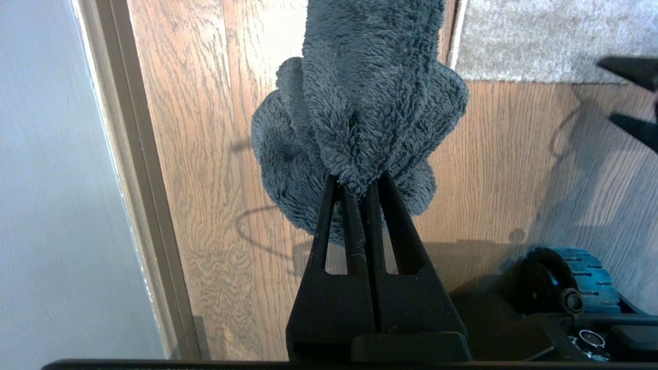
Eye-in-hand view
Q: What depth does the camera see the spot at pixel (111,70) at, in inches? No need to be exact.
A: Its depth is about 16 inches.
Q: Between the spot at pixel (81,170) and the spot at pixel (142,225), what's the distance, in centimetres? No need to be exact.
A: Close to 13 centimetres.
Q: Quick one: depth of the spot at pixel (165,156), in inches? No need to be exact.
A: Estimated at 20 inches.
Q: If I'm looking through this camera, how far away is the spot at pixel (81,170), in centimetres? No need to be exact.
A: Approximately 39 centimetres.
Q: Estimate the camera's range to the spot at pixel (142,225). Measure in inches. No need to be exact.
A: Looks like 19 inches.
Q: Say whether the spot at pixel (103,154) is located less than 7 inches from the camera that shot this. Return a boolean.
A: false
